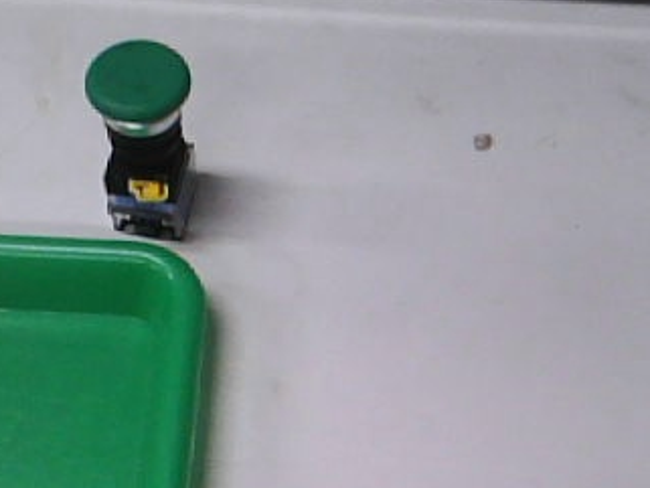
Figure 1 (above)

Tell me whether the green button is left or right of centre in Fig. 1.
left

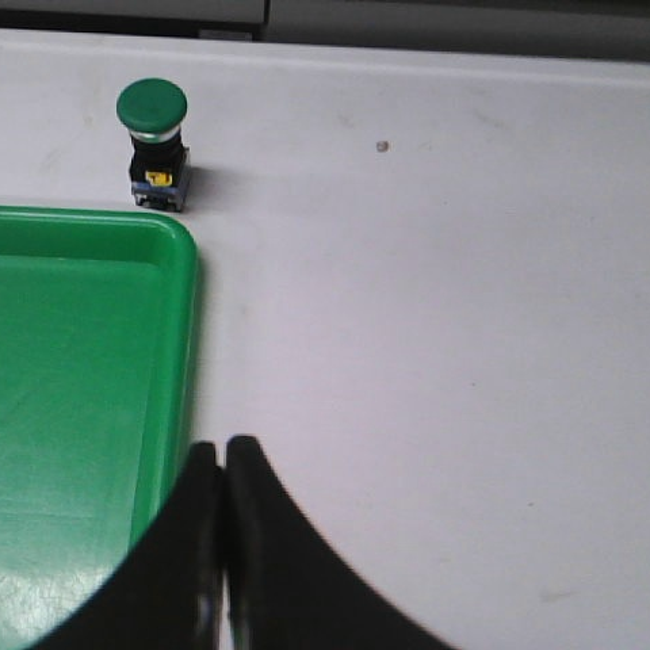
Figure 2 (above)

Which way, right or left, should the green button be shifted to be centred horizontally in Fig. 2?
right

